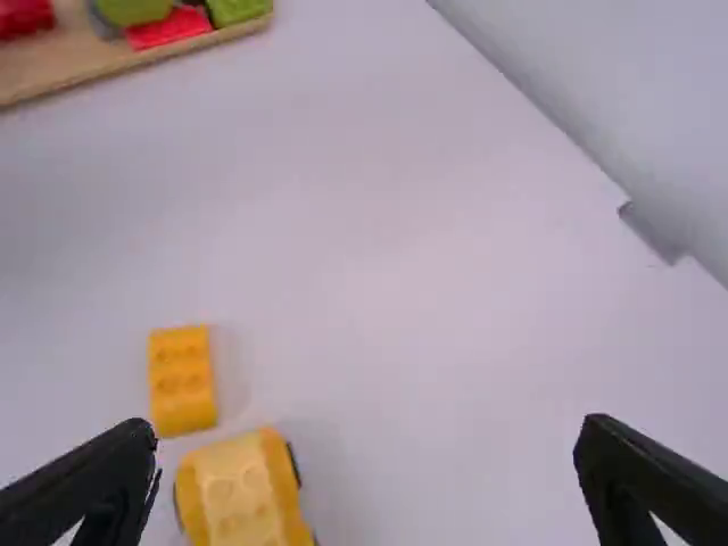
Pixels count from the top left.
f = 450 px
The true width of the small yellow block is 0.034 metres.
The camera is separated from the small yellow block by 0.243 metres.
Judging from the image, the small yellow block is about 0.060 metres long.
